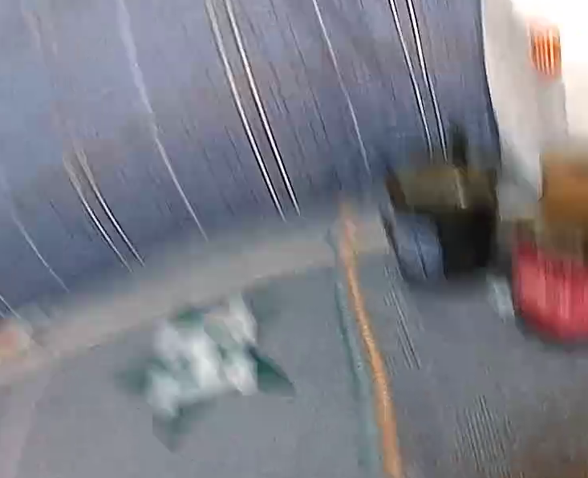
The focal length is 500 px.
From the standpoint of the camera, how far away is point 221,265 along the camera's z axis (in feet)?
1.228

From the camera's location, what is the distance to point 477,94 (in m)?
0.411

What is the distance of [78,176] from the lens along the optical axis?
444 millimetres

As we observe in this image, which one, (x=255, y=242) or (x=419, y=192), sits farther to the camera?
(x=255, y=242)

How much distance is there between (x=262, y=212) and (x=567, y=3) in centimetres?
28.7

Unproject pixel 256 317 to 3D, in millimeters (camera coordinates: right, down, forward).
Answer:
(-24, 49, 308)

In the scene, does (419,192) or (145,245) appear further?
(145,245)

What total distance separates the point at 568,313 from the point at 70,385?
12.45 inches

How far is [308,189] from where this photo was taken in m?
0.442

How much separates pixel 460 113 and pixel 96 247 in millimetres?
368

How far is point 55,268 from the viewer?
19.09 inches

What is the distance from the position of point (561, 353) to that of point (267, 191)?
1.018ft

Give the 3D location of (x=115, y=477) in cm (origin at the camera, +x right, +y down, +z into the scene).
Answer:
(-10.4, 11.8, 23.2)

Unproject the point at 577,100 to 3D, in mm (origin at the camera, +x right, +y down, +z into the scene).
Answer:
(163, -96, 259)

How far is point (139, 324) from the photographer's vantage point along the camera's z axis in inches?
13.61

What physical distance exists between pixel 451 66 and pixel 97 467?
0.402 meters

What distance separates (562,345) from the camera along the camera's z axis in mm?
204

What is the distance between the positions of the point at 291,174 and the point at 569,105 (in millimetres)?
250

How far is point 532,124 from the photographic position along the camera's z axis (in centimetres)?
31.2

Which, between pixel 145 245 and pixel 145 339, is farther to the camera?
pixel 145 245

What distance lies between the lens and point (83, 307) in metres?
0.398
